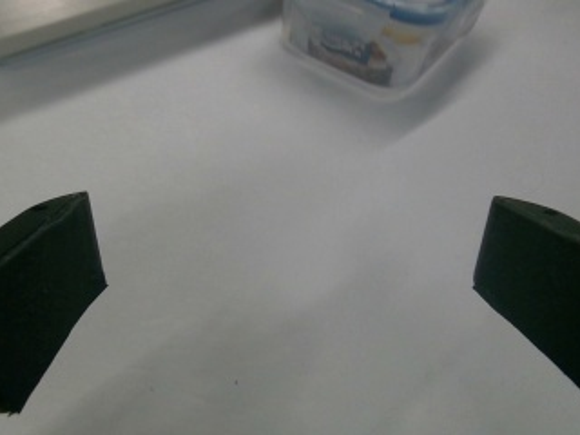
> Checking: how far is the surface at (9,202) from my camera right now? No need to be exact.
6 in.
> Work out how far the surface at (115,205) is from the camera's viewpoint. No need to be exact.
I'd say 6 in.
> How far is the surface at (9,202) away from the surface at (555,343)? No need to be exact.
roughly 7 in
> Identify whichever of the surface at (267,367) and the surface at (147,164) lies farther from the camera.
The surface at (147,164) lies farther out.
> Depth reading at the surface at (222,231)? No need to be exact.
I'd say 6 in.
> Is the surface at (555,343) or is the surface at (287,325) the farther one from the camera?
Looks like the surface at (287,325).
